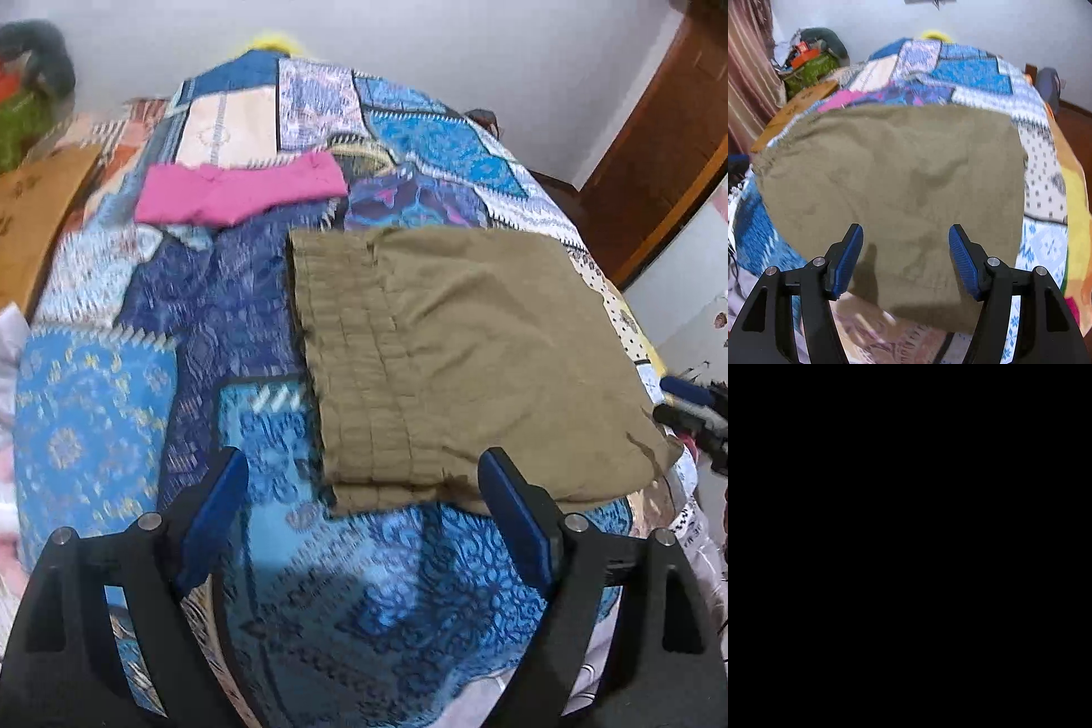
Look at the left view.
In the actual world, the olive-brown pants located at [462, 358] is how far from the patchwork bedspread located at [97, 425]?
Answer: About 250 mm.
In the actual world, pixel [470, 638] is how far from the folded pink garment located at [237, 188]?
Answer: About 476 mm.
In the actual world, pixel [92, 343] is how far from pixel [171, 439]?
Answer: About 127 mm.
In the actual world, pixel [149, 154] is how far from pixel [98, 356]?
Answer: About 408 mm.
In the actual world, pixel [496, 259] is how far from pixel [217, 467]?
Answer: About 305 mm.
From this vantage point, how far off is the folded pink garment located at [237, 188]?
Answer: It's roughly 370 mm from the lens.
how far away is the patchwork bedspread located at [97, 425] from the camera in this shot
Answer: It's roughly 186 mm from the lens.
